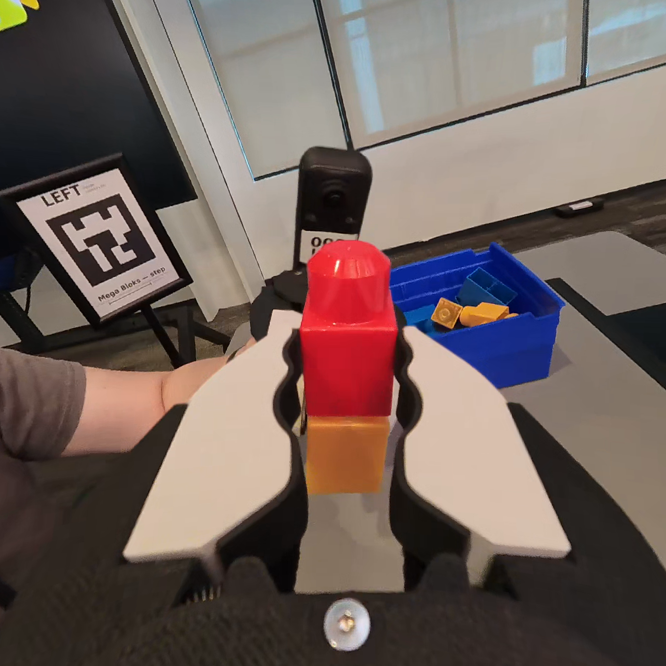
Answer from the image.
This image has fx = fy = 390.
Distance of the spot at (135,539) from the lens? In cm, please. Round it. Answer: 6
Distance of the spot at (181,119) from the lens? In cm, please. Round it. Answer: 245
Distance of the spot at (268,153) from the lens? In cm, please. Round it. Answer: 280
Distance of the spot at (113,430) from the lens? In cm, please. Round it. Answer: 45
